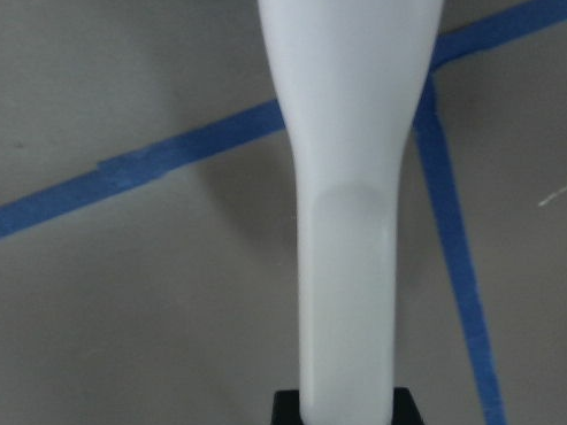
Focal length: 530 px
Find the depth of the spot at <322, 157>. Looks like 4.5 inches.
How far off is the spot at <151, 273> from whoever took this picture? The spot at <151, 273> sits about 7.6 inches away.
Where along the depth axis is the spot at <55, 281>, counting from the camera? 7.5 inches, roughly.
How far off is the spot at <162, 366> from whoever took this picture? 8.4 inches or so.
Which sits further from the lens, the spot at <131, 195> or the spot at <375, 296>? The spot at <131, 195> is deeper.
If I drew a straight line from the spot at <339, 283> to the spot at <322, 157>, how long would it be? Close to 1.1 inches.
